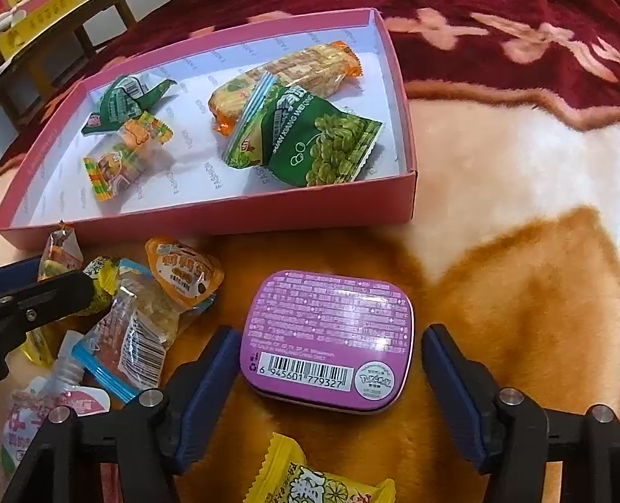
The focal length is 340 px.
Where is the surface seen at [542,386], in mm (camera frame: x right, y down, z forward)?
(86, 52, 98)

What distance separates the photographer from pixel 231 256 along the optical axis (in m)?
0.153

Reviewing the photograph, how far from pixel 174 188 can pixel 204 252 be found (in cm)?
5.0

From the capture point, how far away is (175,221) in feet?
0.466

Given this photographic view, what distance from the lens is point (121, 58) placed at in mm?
346

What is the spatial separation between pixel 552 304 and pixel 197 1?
2.134 ft

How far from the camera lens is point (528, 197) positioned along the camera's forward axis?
13.7 cm

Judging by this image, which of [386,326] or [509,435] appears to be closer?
[509,435]

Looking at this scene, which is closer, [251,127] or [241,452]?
[241,452]

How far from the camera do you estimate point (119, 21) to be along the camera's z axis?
127.3cm

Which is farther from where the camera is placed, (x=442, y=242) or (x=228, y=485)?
(x=442, y=242)

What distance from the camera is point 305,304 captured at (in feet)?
0.380

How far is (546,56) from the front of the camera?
191 millimetres

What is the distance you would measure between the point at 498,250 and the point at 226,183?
137mm

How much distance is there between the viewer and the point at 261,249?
0.152 m

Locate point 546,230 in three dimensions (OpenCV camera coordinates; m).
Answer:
(0.108, -0.009, 0.128)

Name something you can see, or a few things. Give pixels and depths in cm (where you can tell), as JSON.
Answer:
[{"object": "purple tin", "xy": [327, 332], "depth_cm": 10.9}, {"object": "blanket", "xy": [525, 258], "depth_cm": 12.4}, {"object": "cracker pack", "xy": [289, 79]}, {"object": "pink box", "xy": [223, 214], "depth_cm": 13.5}, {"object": "yellow candy", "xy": [319, 497], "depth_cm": 8.3}]

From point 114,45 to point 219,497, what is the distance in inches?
25.13
